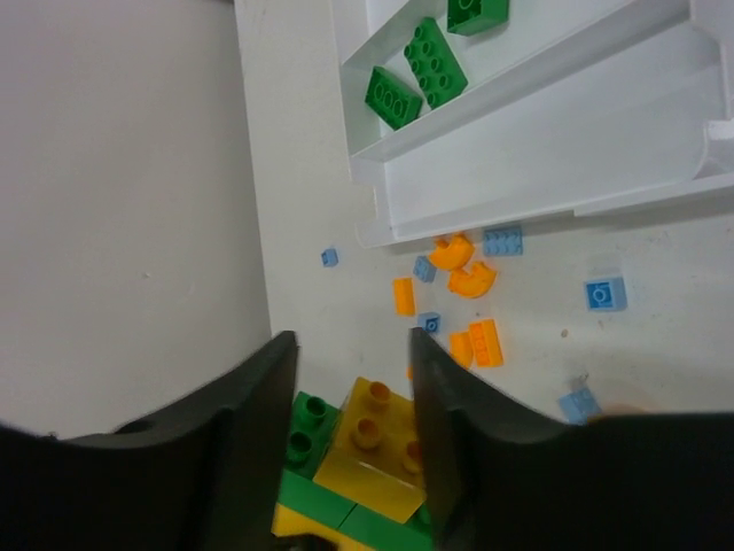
Prompt: A time-of-flight sensor at the camera times light round trips. Which gives the longer round trip: the green brick at pixel 434,66 or the yellow lego brick at pixel 371,465?
(A) the yellow lego brick
(B) the green brick
Response: (B) the green brick

Prompt: In a depth map from this camera where larger values mean farther, would the yellow lego brick at pixel 371,465 have a smaller value than the green brick at pixel 434,66?
(A) yes
(B) no
Response: (A) yes

Prompt: If the photo is trimmed a little at a time from the top, which of the green brick at pixel 434,66 or the yellow lego brick at pixel 371,465 gets cut off first?
(A) the green brick
(B) the yellow lego brick
Response: (A) the green brick

